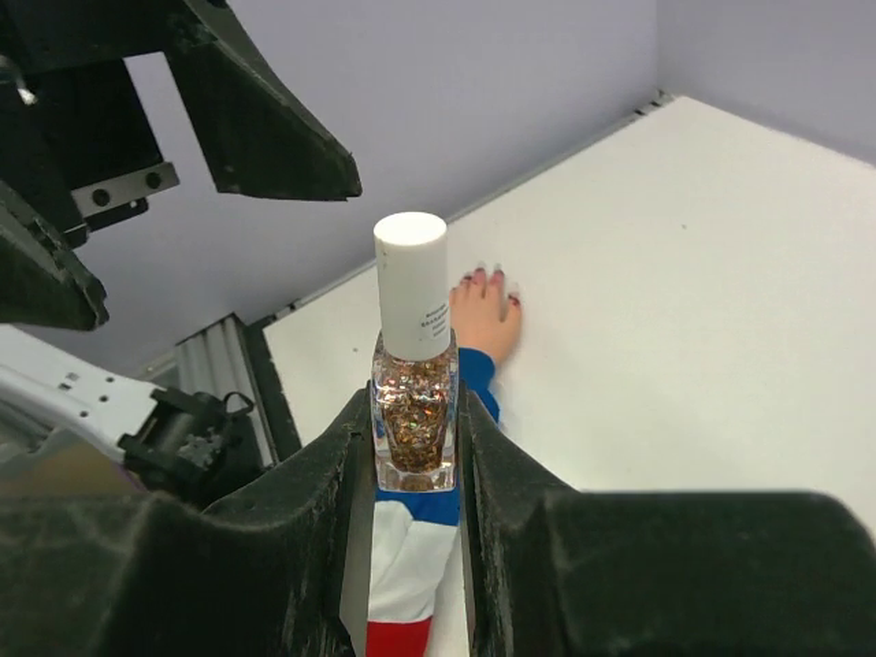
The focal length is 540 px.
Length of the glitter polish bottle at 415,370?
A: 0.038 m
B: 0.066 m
B: 0.066 m
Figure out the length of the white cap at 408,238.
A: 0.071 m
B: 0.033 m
B: 0.033 m
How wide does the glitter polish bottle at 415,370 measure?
0.019 m.
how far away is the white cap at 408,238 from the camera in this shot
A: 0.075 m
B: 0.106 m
B: 0.106 m
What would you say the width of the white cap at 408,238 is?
0.014 m.
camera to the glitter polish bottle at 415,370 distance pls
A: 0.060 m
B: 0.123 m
B: 0.123 m
